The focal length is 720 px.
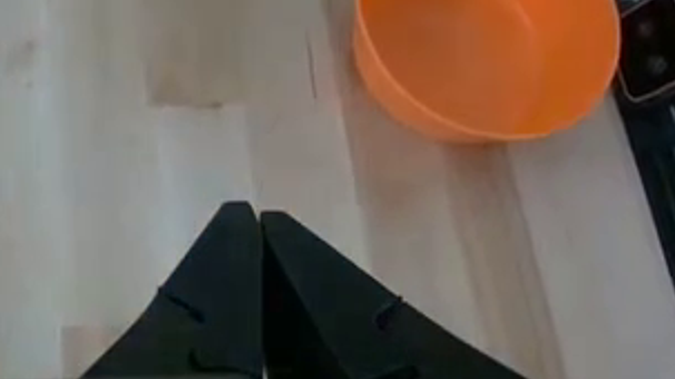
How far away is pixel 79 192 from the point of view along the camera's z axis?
300mm

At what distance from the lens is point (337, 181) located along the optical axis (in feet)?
1.098

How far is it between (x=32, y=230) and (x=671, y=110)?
29.1cm

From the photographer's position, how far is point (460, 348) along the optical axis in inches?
2.79

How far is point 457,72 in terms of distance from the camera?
0.359 m

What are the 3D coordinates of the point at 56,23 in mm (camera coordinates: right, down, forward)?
(-130, -77, 314)

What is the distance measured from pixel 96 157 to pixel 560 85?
0.704ft

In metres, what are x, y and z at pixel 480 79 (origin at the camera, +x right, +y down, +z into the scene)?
(0.066, -0.054, 0.361)

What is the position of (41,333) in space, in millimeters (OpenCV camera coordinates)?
(-120, 59, 283)

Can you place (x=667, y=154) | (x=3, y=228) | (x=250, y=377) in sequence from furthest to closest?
(x=667, y=154) → (x=3, y=228) → (x=250, y=377)

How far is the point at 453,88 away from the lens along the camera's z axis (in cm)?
35.6

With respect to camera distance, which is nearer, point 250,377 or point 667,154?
point 250,377

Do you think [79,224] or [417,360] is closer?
[417,360]

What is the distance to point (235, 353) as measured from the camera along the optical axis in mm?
65

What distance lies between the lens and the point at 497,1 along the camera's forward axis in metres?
0.375

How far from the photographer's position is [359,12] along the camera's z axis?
0.314 metres

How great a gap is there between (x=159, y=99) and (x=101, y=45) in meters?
0.038

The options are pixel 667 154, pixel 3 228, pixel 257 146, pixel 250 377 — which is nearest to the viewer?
pixel 250 377

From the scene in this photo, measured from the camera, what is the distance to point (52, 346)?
283 mm

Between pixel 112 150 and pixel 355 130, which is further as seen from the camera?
pixel 355 130

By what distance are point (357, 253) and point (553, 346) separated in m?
0.094

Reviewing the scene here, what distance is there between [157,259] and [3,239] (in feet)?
0.214

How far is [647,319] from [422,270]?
104 mm
